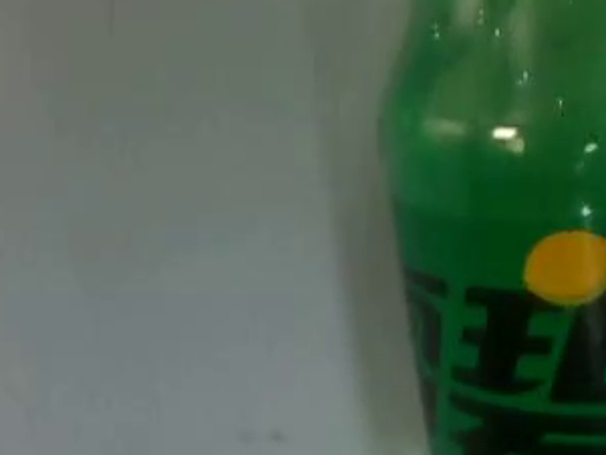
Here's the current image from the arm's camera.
Q: please estimate depth for point (300, 343)
(in cm) Reply in plain English.
A: Somewhere near 21.0 centimetres.
Q: Along the viewing direction, how far away is point (127, 228) in cm? Reply in plain English.
A: 19.9 centimetres from the camera.
Q: Work out how far point (47, 105) is from the camera's viewpoint. (in cm) Reply in plain English.
A: Point (47, 105) sits about 19.2 centimetres away.
Q: Estimate the distance from the camera to point (139, 57). (in cm) Reply in plain English.
A: Estimated at 19.4 centimetres.
Q: From the viewpoint of this shot, is point (210, 351) under 50 centimetres away? Return a boolean.
A: True
